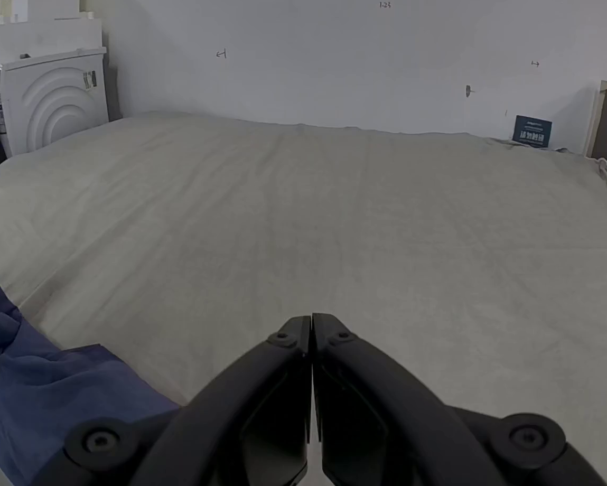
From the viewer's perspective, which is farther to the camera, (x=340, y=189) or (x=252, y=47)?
(x=252, y=47)

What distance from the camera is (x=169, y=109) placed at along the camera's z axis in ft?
3.971

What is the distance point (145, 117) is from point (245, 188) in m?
0.883

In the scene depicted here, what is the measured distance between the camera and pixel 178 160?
0.653 metres

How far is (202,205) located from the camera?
1.586 feet

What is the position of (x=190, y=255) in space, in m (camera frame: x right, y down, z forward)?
(-0.147, 0.020, 0.377)

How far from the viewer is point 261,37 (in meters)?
0.961

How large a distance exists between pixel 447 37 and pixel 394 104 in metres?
0.330

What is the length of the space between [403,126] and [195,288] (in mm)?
997

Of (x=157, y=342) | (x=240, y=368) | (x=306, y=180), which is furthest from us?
(x=306, y=180)

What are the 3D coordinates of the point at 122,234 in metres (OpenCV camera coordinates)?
(-0.271, -0.003, 0.404)

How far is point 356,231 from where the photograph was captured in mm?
432

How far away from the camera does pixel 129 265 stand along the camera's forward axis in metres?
0.352

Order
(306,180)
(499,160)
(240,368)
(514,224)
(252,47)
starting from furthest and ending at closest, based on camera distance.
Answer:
(252,47)
(499,160)
(306,180)
(514,224)
(240,368)

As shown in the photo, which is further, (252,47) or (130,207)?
(252,47)

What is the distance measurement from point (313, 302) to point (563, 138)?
1294mm

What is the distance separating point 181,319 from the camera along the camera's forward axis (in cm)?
29.5

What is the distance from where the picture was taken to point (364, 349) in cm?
8.1

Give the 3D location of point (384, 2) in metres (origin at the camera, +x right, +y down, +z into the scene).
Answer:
(0.285, -0.834, 0.794)

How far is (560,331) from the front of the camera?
0.836 feet

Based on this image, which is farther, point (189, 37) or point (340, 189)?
point (189, 37)

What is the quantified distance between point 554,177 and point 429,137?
0.430 m

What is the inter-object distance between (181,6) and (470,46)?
119.3cm
